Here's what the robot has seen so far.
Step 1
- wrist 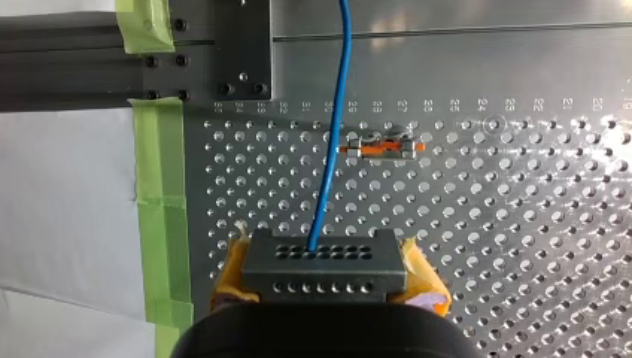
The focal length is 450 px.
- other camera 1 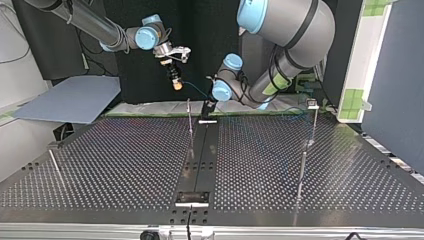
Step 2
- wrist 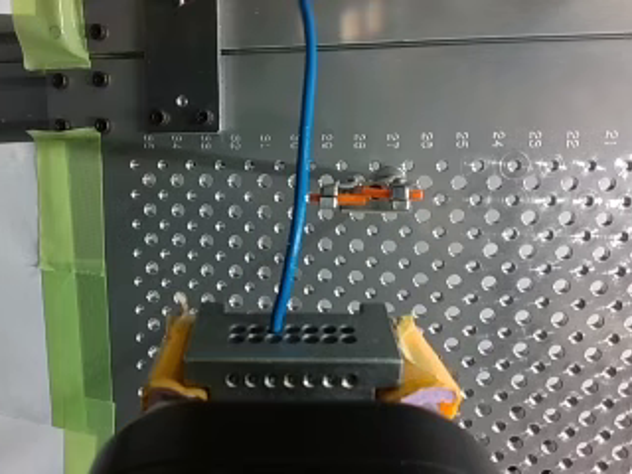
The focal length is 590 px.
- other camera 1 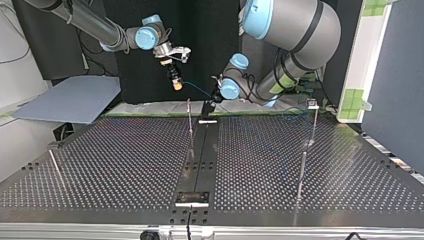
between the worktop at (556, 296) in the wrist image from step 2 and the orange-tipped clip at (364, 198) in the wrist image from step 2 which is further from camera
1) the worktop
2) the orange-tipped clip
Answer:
1
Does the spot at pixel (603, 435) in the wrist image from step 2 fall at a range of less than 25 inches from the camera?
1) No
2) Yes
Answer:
2
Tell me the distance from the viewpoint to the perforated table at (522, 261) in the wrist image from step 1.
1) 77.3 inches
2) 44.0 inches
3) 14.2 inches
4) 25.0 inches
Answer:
3
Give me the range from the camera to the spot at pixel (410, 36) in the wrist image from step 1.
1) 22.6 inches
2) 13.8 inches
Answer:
2
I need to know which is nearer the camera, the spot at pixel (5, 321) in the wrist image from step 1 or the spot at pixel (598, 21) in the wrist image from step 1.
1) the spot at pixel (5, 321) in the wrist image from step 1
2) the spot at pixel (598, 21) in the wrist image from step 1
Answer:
2
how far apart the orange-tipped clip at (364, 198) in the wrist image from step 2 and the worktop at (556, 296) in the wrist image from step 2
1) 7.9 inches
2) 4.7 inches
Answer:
1
